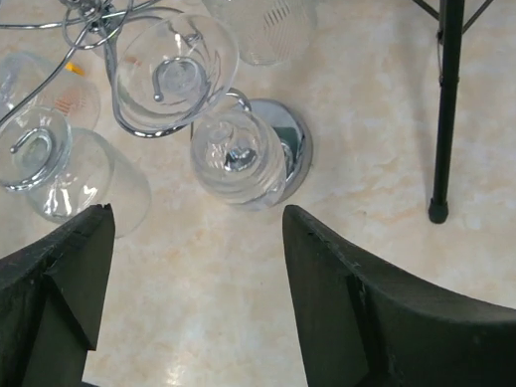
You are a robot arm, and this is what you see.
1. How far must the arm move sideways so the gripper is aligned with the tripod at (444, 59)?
Around 19.8cm right.
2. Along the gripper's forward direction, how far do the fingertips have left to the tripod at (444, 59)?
Roughly 19.9cm ahead of the tips.
